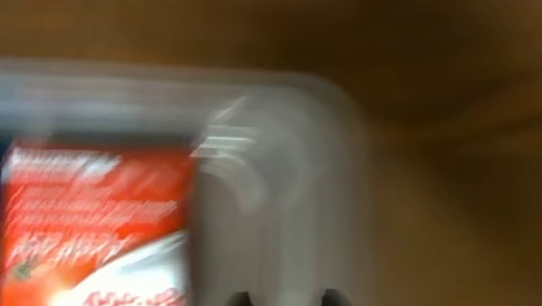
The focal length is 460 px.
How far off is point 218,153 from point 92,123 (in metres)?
0.058

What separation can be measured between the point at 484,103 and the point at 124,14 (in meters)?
0.181

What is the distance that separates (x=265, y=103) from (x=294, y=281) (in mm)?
85

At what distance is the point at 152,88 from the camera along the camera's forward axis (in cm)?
21.1

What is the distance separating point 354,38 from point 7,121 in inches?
6.39

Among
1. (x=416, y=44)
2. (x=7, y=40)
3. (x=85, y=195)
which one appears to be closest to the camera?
(x=85, y=195)

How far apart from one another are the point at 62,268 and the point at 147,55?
99mm

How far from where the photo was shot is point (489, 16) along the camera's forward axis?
0.231 metres

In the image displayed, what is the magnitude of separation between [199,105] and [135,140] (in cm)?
3.2

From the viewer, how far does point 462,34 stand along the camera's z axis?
0.750ft

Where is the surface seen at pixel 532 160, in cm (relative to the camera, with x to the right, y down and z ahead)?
(13.5, 0.4, 22.9)

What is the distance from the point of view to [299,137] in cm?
21.8

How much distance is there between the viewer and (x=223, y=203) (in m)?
0.212

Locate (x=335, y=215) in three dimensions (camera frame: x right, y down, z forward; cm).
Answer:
(3.1, 3.0, 21.8)

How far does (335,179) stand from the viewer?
0.219m

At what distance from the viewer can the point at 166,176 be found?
173 mm

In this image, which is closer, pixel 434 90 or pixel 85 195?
pixel 85 195

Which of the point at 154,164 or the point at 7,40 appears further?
the point at 7,40

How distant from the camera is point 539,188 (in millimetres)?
229

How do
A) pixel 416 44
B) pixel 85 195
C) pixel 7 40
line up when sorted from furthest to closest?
pixel 416 44
pixel 7 40
pixel 85 195

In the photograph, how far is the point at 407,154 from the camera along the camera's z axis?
223 millimetres

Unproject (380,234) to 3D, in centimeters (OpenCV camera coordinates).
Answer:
(5.4, 4.0, 22.0)
